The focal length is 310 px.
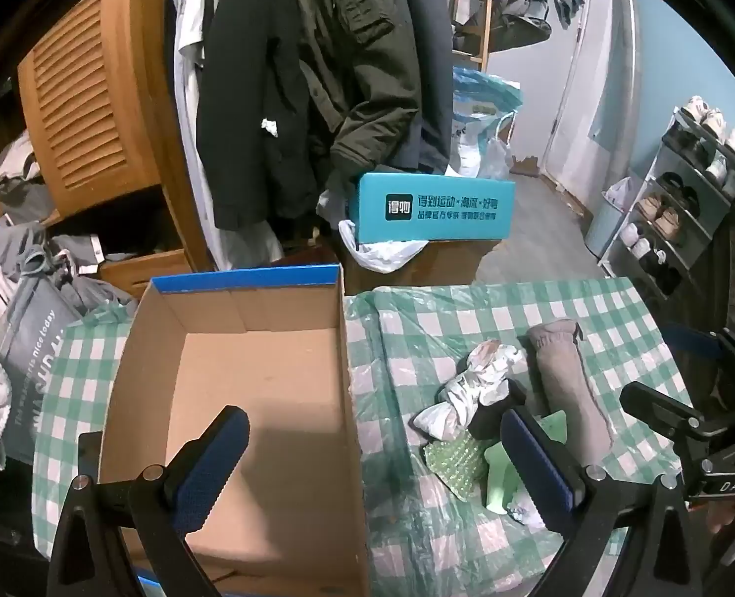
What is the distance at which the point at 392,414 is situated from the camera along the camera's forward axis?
0.30 metres

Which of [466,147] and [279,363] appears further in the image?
[466,147]

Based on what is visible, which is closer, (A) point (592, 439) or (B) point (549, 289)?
(A) point (592, 439)

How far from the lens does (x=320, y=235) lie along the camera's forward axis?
0.89m

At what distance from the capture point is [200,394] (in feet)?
1.02

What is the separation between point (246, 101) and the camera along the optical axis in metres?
0.42

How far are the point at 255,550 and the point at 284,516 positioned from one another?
0.05 meters

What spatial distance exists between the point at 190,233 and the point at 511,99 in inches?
31.78

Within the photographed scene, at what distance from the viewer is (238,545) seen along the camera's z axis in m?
0.21

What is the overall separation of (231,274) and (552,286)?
47.3 cm

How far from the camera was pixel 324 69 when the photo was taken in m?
0.47

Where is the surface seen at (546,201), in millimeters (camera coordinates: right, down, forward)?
(1011, -570, 1450)

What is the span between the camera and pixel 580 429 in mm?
279

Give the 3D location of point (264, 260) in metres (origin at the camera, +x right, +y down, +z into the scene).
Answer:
(-0.292, -0.109, 0.826)

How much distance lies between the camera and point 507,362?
28.7 cm

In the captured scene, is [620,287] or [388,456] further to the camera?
[620,287]

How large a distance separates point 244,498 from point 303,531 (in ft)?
0.23

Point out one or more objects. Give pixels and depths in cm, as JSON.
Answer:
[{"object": "open cardboard shoebox", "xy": [256, 382], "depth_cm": 32.8}]
